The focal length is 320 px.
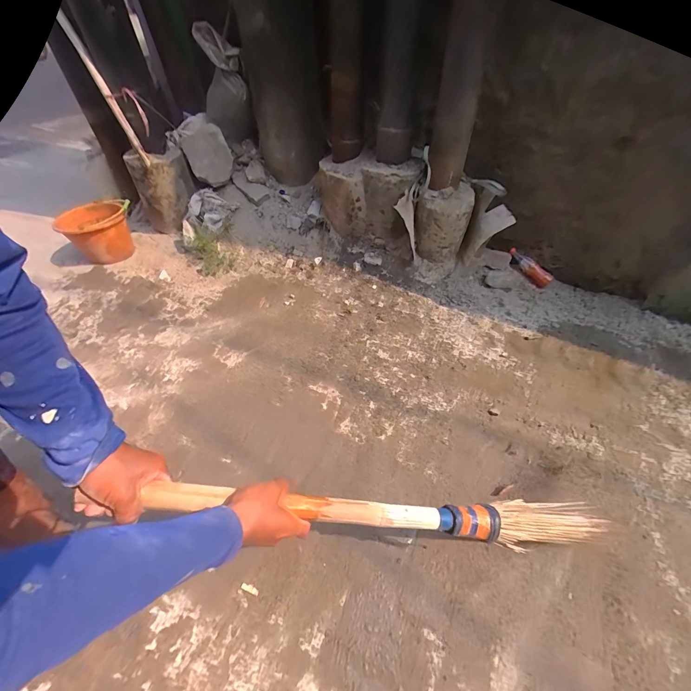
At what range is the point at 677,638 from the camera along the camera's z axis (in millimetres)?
645

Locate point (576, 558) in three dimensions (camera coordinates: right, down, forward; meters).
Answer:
(0.515, 0.474, 0.720)

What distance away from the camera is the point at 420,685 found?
61.7 cm

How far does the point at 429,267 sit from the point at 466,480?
86.3 cm

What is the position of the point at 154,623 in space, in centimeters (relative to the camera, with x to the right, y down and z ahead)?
(-39.5, 57.5, 66.9)

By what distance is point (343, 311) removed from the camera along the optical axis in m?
1.303

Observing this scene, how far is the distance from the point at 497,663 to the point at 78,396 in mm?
864

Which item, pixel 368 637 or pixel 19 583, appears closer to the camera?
pixel 19 583

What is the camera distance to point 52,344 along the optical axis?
361 mm

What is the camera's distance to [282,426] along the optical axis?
95.7 cm

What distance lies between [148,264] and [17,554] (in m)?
1.475

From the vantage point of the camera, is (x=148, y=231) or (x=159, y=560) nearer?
(x=159, y=560)

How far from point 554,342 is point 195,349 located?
4.229 feet

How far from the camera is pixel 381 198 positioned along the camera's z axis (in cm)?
127.6

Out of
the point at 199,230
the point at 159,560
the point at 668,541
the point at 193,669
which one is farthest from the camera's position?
the point at 199,230

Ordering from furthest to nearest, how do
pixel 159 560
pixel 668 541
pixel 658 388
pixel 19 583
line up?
pixel 658 388, pixel 668 541, pixel 159 560, pixel 19 583

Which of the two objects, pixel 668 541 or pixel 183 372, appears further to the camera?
pixel 183 372

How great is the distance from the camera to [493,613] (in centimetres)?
67.8

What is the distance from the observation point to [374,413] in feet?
3.262

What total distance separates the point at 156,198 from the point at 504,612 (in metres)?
1.828

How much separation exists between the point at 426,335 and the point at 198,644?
1.047 m

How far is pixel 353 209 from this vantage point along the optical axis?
1.369m

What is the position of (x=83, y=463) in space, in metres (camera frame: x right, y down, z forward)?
(-0.281, 0.126, 0.347)
